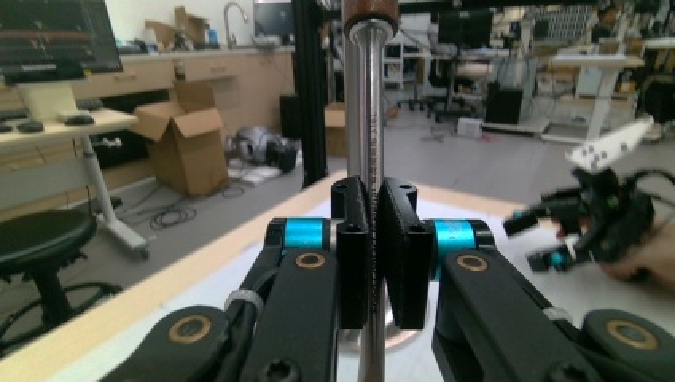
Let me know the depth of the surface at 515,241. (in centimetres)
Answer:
47.0 cm
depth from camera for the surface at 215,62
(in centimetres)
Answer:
263.6 cm
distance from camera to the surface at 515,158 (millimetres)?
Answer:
2671 mm
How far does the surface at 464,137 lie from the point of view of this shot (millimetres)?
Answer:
3216 mm
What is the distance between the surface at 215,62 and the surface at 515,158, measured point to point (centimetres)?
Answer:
242.2 cm
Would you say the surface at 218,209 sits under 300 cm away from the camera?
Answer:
yep
